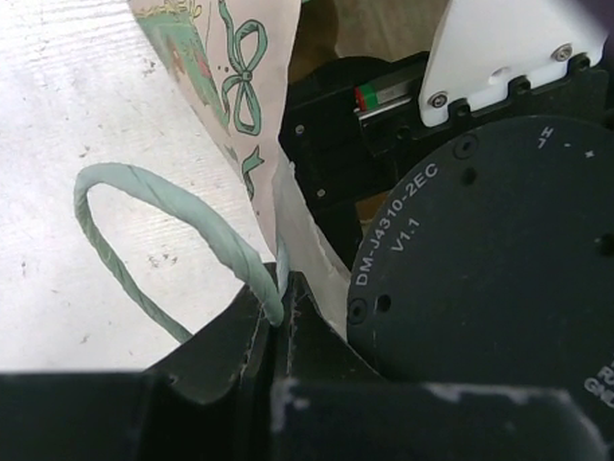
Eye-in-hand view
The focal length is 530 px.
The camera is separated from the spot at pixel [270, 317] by 10cm.
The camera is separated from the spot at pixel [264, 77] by 15cm.
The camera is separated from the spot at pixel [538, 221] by 9cm.
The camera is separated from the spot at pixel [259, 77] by 15cm.
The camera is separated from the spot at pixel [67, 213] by 40cm.
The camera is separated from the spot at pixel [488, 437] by 3cm.
